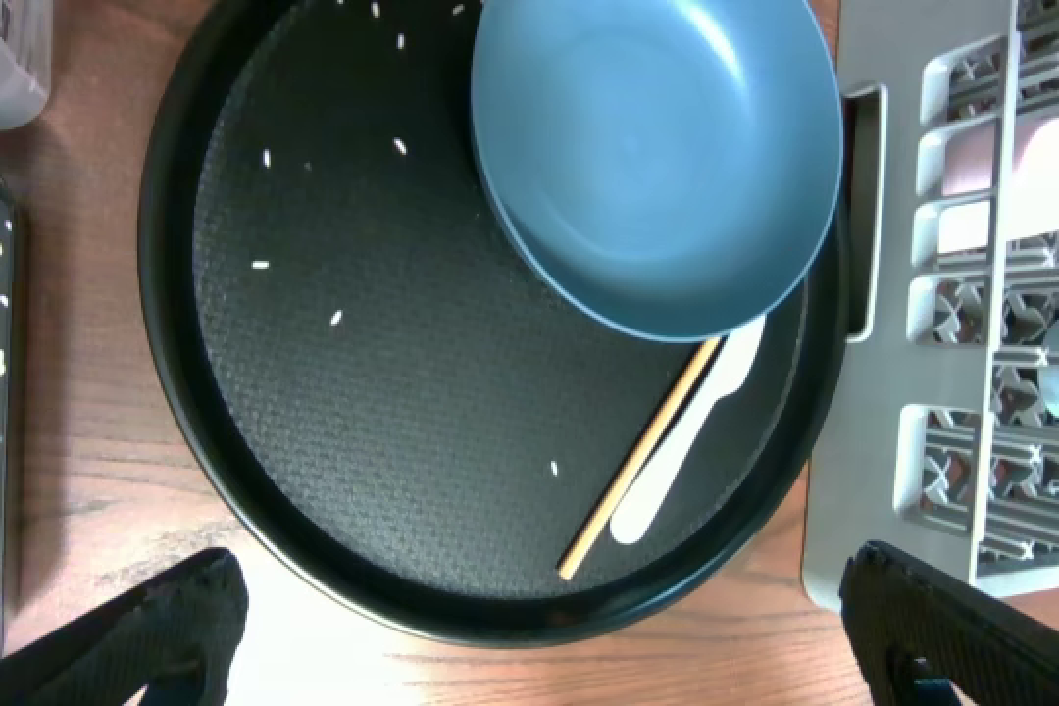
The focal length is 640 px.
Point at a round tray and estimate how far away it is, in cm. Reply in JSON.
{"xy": [412, 404], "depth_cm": 29.0}
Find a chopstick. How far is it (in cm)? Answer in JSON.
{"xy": [648, 442], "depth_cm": 33.9}
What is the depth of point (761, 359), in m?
0.373
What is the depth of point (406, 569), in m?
0.290
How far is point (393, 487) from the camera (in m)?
0.287
